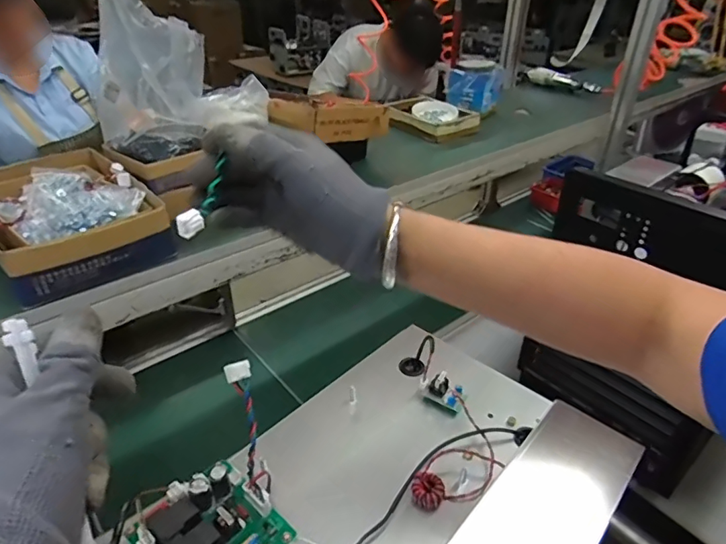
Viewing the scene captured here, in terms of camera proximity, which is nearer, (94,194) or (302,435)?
(302,435)

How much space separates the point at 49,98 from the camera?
1.231 metres

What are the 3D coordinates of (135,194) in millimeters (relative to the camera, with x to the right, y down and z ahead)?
(-283, -96, 619)

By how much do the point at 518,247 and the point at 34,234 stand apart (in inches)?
20.73

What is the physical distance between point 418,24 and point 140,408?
4.758 ft

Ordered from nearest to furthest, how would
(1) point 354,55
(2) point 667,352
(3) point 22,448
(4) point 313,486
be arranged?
(3) point 22,448
(2) point 667,352
(4) point 313,486
(1) point 354,55

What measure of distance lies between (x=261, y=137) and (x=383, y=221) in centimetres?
9.9

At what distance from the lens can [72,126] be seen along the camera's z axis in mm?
1263

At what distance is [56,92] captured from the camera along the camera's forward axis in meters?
1.242

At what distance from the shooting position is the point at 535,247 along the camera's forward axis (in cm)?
35.4

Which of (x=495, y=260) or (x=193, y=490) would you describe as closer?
(x=495, y=260)

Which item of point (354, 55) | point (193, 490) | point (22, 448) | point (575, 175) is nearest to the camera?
point (22, 448)

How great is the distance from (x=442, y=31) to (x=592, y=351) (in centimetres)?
162.8

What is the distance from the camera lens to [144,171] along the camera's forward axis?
65.0cm

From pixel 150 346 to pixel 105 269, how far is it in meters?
0.541

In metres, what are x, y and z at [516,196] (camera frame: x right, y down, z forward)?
(0.533, -0.262, 1.698)

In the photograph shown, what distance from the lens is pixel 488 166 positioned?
0.973 metres

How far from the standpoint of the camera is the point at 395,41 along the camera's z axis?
1.688 meters

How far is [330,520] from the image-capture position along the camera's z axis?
0.491 m

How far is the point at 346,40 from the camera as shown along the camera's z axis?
1.857 m

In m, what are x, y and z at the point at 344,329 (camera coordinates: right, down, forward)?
(-0.046, 0.145, 1.247)

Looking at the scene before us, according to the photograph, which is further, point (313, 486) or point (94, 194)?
point (94, 194)

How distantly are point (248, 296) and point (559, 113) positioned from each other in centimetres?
93.8
